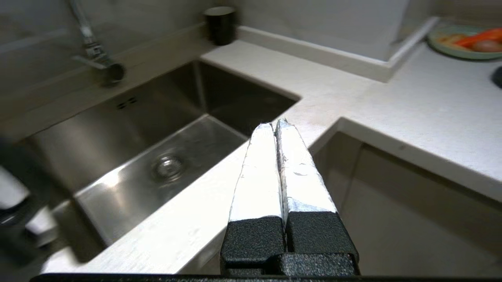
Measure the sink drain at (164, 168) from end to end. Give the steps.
Actual size ≈ 8.5 cm
Endpoints: (153, 168), (182, 168)
Apparent size = 182 - 153 = 29 px
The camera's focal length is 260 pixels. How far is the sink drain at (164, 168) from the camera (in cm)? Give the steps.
Distance from the camera = focal length × actual size / apparent size = 260 × 8.5 / 29 = 76.2 cm
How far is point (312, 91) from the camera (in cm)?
58.5
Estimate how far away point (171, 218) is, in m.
0.354
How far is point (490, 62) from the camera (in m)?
0.625
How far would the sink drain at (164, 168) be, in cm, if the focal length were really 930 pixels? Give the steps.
Distance from the camera = focal length × actual size / apparent size = 930 × 8.5 / 29 = 272.6 cm
